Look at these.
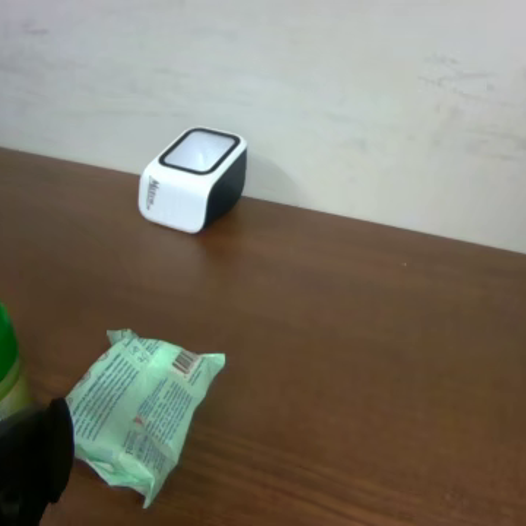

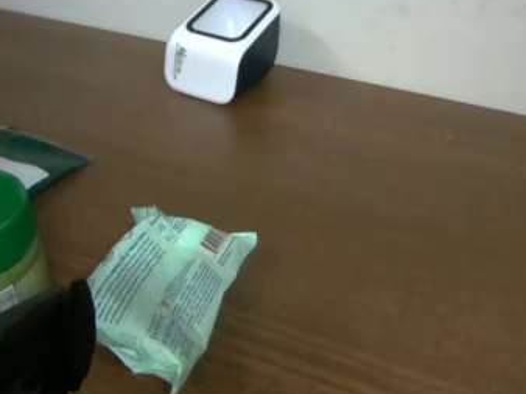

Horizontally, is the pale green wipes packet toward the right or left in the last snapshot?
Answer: left
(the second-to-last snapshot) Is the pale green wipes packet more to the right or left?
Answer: left
